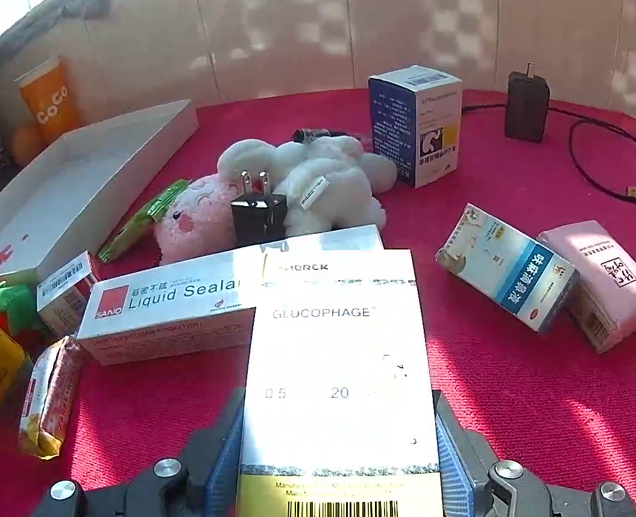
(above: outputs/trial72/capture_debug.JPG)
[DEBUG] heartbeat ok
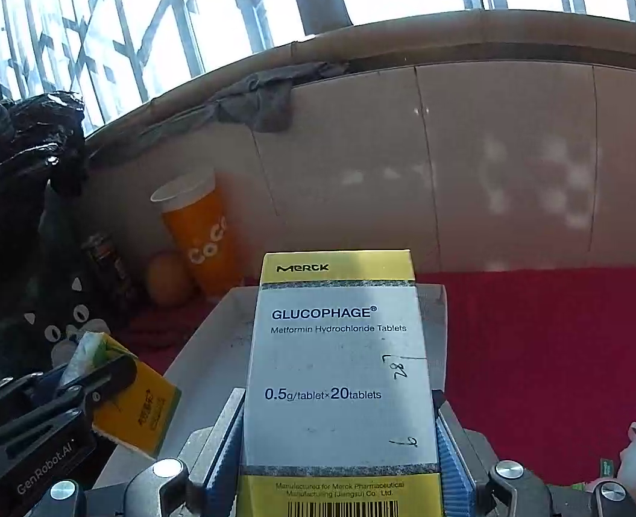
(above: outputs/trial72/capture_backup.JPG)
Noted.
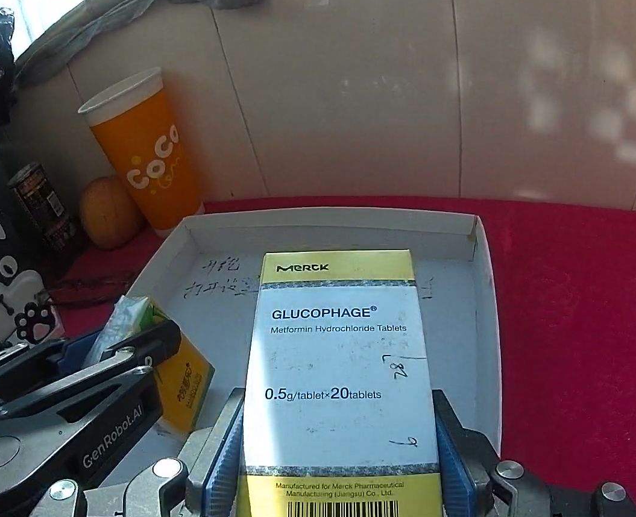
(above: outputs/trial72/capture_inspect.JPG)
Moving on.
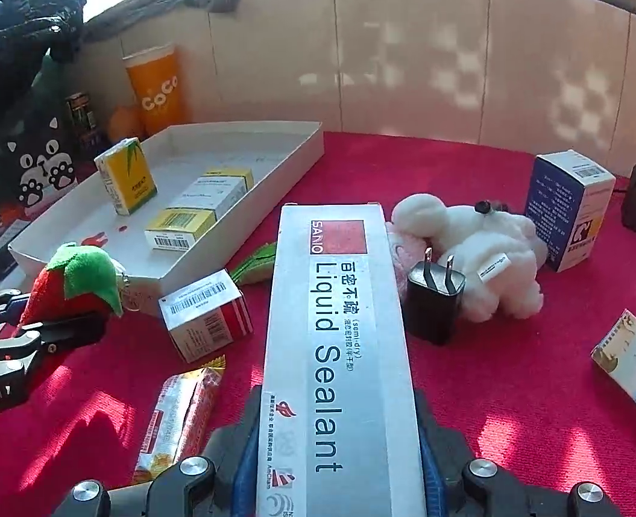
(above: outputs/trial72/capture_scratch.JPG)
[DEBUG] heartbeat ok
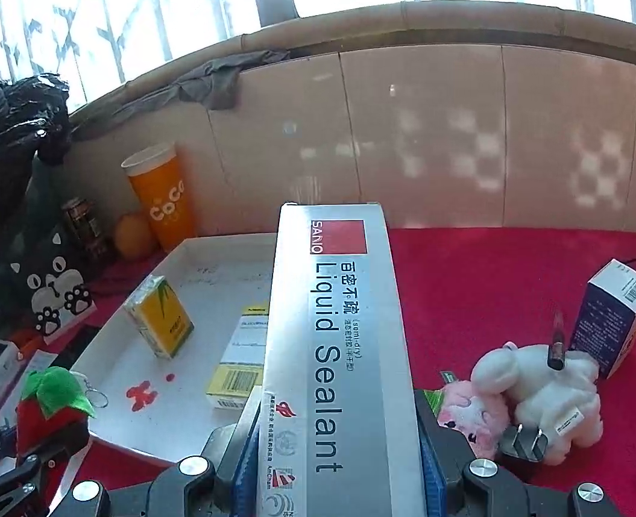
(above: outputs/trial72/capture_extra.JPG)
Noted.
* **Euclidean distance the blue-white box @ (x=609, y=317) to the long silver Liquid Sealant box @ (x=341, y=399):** 249mm
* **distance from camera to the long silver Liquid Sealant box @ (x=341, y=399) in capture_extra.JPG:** 96mm
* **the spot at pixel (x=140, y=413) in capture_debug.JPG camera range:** 162mm
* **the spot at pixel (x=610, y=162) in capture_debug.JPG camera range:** 285mm
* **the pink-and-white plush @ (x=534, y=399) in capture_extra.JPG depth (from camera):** 203mm
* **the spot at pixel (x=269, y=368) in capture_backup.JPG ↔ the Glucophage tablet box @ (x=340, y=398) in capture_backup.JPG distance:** 24mm
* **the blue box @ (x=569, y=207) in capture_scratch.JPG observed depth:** 218mm
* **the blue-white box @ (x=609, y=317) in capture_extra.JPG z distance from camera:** 217mm
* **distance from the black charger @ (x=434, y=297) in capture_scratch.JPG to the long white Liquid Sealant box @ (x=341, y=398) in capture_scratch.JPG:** 111mm
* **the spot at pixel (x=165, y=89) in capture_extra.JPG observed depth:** 489mm
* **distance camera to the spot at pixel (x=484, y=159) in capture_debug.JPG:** 298mm
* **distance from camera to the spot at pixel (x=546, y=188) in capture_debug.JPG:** 257mm
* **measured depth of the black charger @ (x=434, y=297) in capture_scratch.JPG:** 190mm
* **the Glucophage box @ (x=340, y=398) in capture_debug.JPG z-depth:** 98mm
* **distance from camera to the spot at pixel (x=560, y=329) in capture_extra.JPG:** 261mm
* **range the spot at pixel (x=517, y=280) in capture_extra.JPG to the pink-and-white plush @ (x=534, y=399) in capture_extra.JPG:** 196mm
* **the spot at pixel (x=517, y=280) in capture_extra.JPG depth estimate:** 369mm
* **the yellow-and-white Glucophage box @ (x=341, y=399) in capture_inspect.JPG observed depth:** 98mm
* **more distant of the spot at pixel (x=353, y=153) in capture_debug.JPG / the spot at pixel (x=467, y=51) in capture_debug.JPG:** the spot at pixel (x=467, y=51) in capture_debug.JPG
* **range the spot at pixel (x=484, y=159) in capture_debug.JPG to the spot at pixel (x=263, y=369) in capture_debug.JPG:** 279mm
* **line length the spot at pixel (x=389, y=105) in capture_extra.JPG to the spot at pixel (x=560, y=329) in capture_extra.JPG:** 326mm
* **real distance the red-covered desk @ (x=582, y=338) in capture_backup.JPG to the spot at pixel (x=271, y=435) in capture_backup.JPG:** 336mm
